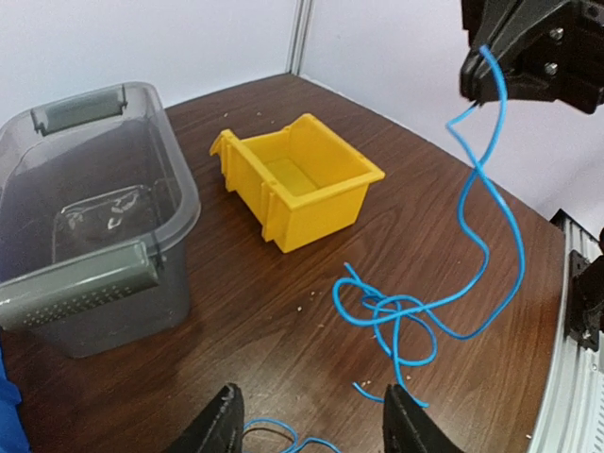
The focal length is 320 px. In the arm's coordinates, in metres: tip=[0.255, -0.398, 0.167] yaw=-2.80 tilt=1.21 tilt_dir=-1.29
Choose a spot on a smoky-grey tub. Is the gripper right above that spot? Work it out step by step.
Smoky-grey tub: pixel (85, 208)
Where the gripper would land: (279, 449)
Offset right in the image ≈ -0.257 m
Offset up in the image ≈ 0.218 m
Image right, in the arm's axes = (cos(yaw), sin(yaw)) = (cos(-2.80), sin(-2.80)) = (-0.942, -0.335)
Image up, in the arm's axes = (-sin(yaw), cos(yaw)) = (0.335, -0.942)
Move = offset right × image right + offset up × image up = -0.257 × (-0.942, -0.335) + 0.218 × (0.335, -0.942) = (0.315, -0.119) m
Goal = tip + move = (0.255, -0.398) + (0.315, -0.119) = (0.570, -0.517) m
Length of the move = √(0.315² + (-0.119)²) = 0.337 m
Lined up (within 0.02 m)? 0.337 ≥ 0.02, so no
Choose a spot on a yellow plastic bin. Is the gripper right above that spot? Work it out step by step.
Yellow plastic bin: pixel (311, 213)
Where the gripper would land: (279, 449)
Offset right in the image ≈ 0.013 m
Offset up in the image ≈ 0.200 m
Image right, in the arm's axes = (cos(yaw), sin(yaw)) = (cos(-2.80), sin(-2.80)) = (-0.942, -0.335)
Image up, in the arm's axes = (-sin(yaw), cos(yaw)) = (0.335, -0.942)
Move = offset right × image right + offset up × image up = 0.013 × (-0.942, -0.335) + 0.200 × (0.335, -0.942) = (0.055, -0.193) m
Goal = tip + move = (0.255, -0.398) + (0.055, -0.193) = (0.310, -0.591) m
Length of the move = √(0.055² + (-0.193)²) = 0.201 m
Lined up (within 0.02 m)? 0.201 ≥ 0.02, so no
